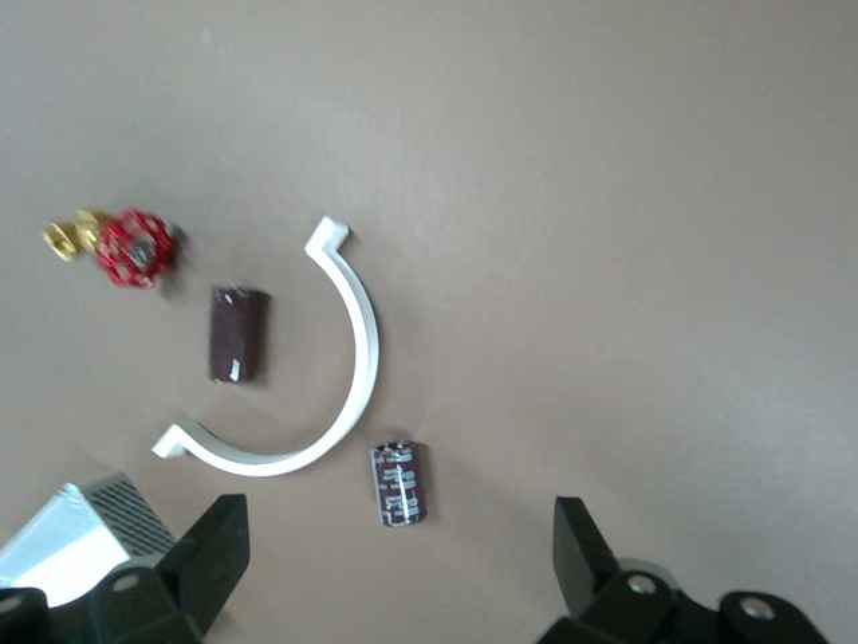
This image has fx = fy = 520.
Work out how long the dark brown capacitor is. Tell me briefly.
=> Around 2 inches, longest side.
Width across the dark brown capacitor, please. Tell me briefly.
=> About 1 inch.
Give the depth of the white clip relative to the camera. Answer in a sentence.
=> It's about 13 inches away.
Work out how far the silver box is from the camera's viewpoint. Answer in a sentence.
=> It's 13 inches away.
